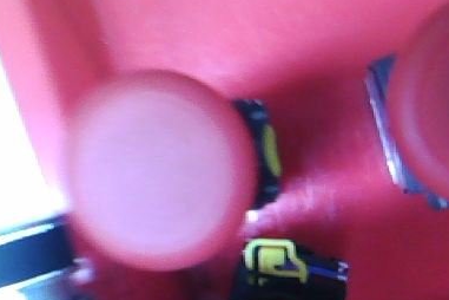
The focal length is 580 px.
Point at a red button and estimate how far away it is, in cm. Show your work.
Location: (164, 171)
Endpoints: (162, 72), (162, 269)
Size in pixels = 269 − 72 = 197 px
True size ≈ 3.7 cm
Depth = focal length × true size ÷ size in pixels = 580 × 3.7 ÷ 197 = 10.9 cm
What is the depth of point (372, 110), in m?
0.17
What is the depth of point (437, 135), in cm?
10.0
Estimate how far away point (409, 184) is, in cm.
15.8
